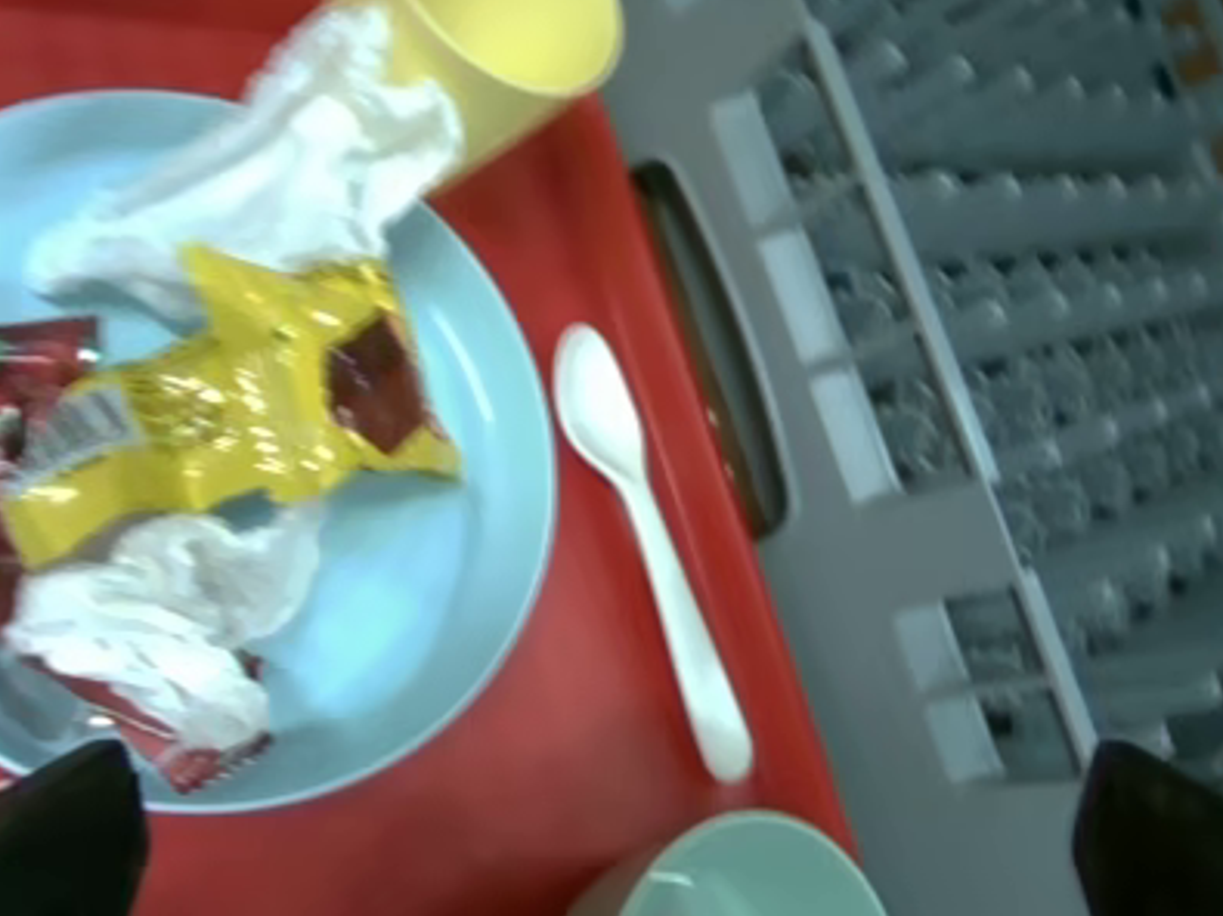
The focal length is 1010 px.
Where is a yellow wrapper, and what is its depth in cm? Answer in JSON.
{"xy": [277, 403], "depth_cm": 19.8}
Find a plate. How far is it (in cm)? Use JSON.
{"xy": [391, 648], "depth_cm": 27.6}
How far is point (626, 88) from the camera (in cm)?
38.2
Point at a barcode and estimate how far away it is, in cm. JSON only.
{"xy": [91, 428], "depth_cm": 21.4}
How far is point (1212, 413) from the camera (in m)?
0.577
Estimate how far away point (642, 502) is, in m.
0.336
